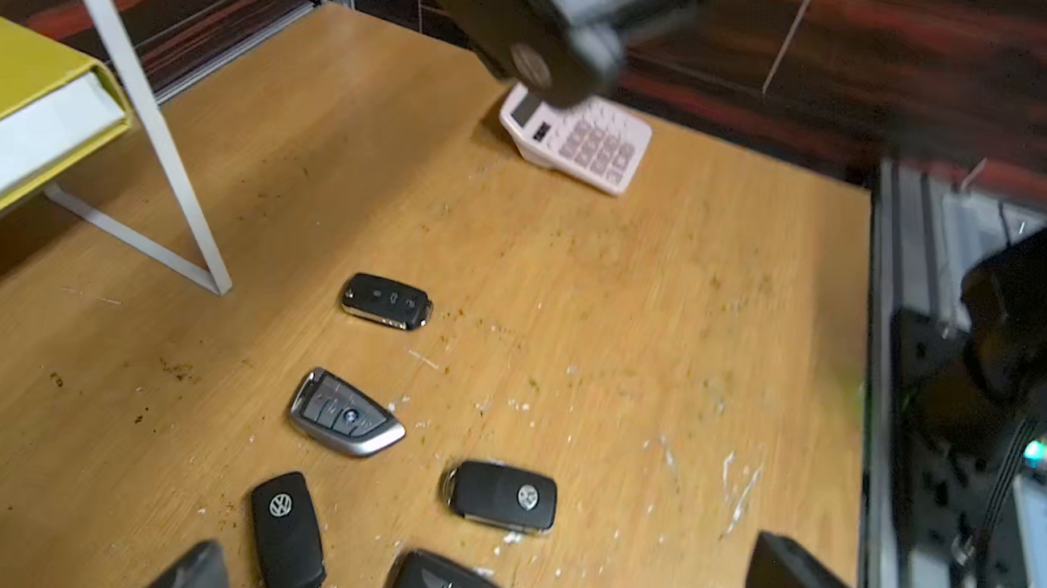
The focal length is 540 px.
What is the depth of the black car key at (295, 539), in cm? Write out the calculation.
Real size ≈ 3.5 cm
Opposite edges: (256, 546), (320, 535)
Apparent size = √((320 - 256)² + (546 - 535)²) = 65 px
Distance from the camera = focal length × real size / apparent size = 540 × 3.5 / 65 = 29.1 cm
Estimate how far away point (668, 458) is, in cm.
37.3
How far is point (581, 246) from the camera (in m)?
0.49
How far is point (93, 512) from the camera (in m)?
0.32
